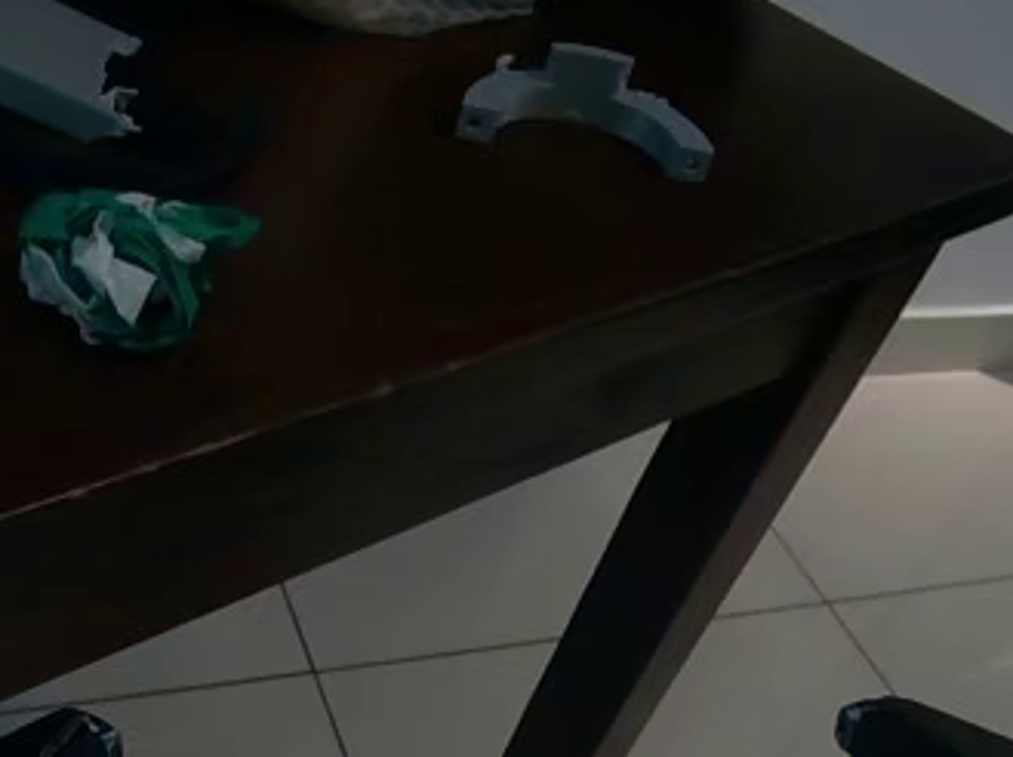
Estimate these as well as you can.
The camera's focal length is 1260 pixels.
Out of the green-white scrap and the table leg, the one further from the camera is the table leg.
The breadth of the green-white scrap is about 3.9 cm.
